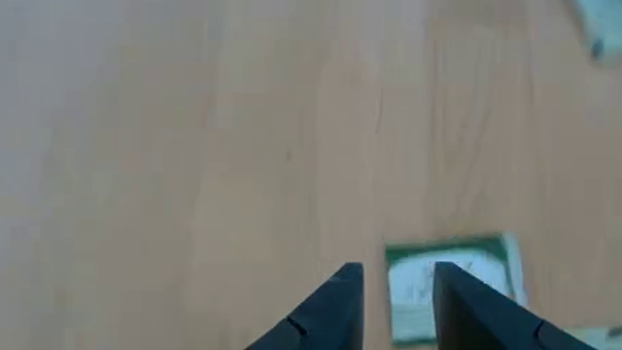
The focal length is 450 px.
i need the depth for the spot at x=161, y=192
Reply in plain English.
It's 18.8 cm away.
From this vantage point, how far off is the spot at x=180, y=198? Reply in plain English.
Estimated at 18.7 cm.
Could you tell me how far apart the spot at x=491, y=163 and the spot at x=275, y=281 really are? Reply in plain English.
About 10.0 cm.
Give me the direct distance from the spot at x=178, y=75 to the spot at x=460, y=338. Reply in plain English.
It comes to 17.1 cm.
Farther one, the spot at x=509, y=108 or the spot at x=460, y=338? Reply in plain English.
I think the spot at x=509, y=108.
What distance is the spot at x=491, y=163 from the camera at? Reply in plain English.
The spot at x=491, y=163 sits about 18.1 cm away.
